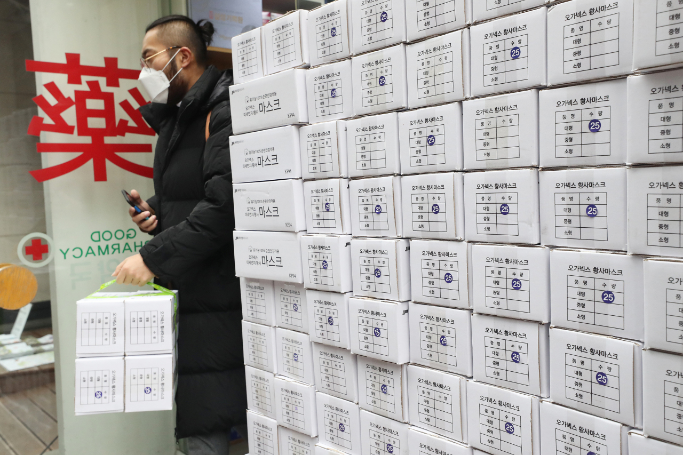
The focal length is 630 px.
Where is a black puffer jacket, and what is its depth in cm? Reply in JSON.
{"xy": [200, 252], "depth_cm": 155.8}
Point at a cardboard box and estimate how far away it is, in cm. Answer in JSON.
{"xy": [597, 375], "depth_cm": 104.4}
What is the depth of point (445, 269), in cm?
119.1
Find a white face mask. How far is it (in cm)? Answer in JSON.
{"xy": [157, 82], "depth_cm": 175.3}
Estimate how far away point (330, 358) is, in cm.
137.0
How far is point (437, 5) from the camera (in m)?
1.174
